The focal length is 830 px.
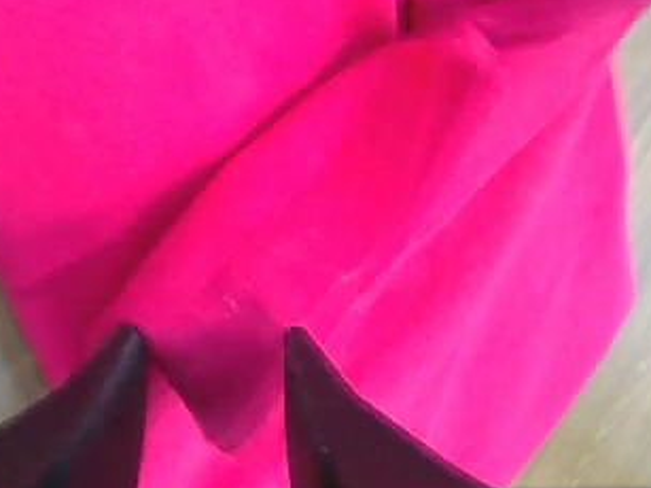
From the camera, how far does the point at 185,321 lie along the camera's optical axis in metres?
0.159

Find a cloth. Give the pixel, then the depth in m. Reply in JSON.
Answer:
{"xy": [208, 344], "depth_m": 0.160}

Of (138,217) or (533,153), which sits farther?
(533,153)

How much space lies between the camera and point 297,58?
0.647ft

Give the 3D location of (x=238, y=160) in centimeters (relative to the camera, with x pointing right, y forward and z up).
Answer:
(-2.0, 18.3, 1.9)

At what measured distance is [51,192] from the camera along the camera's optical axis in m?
0.158

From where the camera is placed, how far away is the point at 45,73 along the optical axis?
15.3 centimetres

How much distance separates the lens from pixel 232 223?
17.3 cm

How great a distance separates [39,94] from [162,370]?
0.057 m

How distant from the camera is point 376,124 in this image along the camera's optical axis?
0.203 metres

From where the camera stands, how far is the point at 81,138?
0.526ft

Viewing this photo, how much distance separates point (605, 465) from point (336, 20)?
0.322 m

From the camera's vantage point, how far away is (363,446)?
0.090m

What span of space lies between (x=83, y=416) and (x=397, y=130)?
127 millimetres

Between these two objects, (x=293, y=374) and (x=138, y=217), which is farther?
(x=138, y=217)

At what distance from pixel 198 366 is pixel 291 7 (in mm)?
87

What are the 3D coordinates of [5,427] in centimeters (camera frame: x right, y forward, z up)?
(-3.7, 9.3, -2.1)

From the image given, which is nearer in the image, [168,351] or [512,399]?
[168,351]
